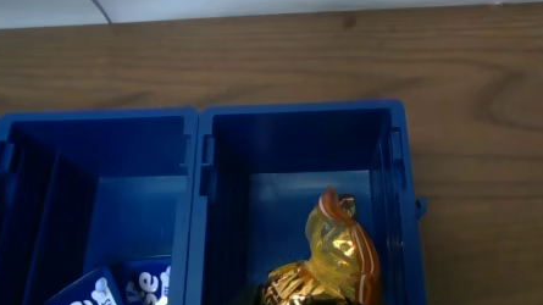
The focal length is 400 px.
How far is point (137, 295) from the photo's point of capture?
21.6 cm

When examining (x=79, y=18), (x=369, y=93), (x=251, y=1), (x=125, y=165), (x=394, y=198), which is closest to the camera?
(x=394, y=198)

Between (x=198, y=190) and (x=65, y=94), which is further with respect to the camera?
(x=65, y=94)

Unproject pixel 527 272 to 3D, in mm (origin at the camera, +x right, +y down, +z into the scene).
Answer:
(158, 74, 227)

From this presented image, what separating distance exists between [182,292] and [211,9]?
0.756ft

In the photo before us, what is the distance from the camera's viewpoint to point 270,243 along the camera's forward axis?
250mm

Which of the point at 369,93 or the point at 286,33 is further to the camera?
the point at 286,33

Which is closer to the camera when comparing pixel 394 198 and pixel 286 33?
pixel 394 198

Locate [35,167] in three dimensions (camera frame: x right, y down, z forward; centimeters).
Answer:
(-12.5, 0.8, 22.7)

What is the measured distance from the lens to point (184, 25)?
0.33m

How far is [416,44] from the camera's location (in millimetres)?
301

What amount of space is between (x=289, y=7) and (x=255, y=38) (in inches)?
1.44

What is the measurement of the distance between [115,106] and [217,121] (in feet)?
0.44

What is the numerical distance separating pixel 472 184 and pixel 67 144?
9.77 inches

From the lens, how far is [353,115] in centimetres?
19.9

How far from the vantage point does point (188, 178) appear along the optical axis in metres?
0.19

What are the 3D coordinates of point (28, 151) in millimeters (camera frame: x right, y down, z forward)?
(-126, 0, 222)

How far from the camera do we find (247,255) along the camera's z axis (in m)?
0.25

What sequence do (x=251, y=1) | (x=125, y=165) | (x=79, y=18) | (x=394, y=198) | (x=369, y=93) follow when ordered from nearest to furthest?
(x=394, y=198)
(x=125, y=165)
(x=369, y=93)
(x=251, y=1)
(x=79, y=18)

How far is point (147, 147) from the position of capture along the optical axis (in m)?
0.23

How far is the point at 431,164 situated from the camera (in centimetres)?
26.2

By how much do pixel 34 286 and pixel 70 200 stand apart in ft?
0.18

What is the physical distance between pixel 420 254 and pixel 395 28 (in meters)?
0.21
